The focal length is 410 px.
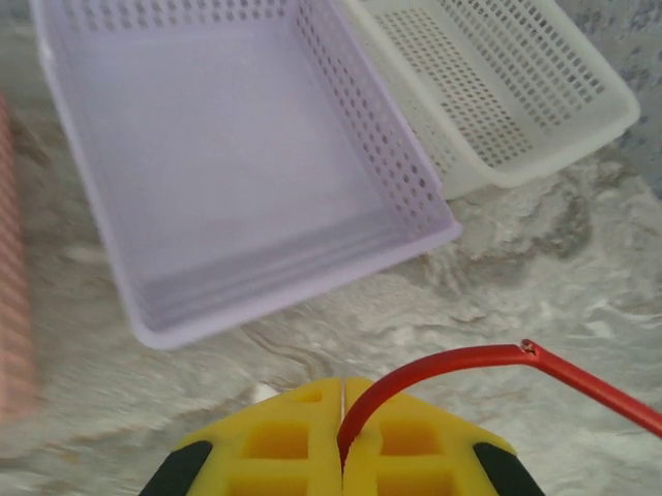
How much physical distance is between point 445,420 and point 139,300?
0.23 metres

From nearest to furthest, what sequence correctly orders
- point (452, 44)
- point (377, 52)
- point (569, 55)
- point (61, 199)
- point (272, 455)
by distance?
point (272, 455), point (61, 199), point (377, 52), point (569, 55), point (452, 44)

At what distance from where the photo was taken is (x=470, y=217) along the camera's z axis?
44.6 centimetres

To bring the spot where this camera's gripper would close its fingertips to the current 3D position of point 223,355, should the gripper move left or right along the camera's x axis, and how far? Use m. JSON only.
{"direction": "left", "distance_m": 0.090}

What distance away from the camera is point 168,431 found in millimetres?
289

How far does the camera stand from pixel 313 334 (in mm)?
347

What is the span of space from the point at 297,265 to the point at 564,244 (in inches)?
12.56

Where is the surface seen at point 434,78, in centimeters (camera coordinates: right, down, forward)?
(12.5, -21.7, 51.2)

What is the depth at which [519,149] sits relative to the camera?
503 mm

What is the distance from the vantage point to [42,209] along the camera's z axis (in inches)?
12.78

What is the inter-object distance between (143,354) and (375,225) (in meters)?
0.23

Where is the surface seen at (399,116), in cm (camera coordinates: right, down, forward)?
(5.7, -11.8, 36.1)

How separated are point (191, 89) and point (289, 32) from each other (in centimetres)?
14.5

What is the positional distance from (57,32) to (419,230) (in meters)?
0.36

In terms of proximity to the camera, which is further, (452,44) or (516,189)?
(452,44)

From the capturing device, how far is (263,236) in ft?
1.20

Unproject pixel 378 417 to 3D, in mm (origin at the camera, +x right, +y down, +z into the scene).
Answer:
(7, 30, 72)

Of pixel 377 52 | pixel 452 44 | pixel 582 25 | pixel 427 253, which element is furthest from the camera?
pixel 582 25

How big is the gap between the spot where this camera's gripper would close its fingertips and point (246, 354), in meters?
0.25

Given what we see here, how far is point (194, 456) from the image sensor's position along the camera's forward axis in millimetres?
61

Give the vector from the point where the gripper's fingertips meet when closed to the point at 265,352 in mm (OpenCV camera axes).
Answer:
(-59, 50, 237)

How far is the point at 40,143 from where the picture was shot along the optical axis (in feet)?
1.14

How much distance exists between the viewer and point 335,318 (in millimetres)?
358

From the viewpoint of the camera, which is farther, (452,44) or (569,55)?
(452,44)

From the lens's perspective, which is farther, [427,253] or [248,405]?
[427,253]

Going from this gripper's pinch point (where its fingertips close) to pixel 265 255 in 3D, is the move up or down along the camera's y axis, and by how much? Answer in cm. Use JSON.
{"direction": "up", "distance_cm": 2.9}

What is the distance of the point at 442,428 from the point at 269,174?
35.1 centimetres
